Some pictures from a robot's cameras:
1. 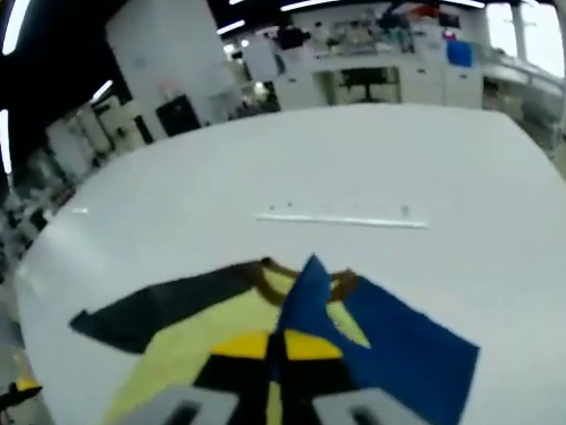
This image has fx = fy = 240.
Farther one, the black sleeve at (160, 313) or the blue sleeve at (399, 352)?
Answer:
black sleeve
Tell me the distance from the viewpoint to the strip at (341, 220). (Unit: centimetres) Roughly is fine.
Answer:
37
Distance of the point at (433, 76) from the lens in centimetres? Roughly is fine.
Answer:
149
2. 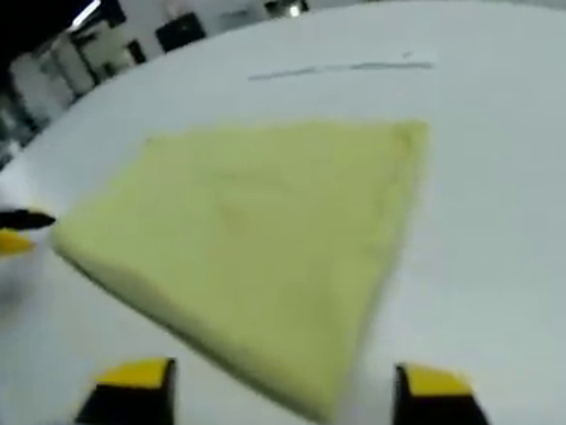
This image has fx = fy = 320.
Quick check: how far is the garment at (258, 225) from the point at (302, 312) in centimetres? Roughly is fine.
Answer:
8
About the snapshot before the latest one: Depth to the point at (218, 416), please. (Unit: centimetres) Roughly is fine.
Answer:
4
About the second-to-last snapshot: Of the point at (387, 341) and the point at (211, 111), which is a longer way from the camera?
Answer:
point at (211, 111)
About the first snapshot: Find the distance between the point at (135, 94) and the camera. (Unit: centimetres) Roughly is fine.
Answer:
231
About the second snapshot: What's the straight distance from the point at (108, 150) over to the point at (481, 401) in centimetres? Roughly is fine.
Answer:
59
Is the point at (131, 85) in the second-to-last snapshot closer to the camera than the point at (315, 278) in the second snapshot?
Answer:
no
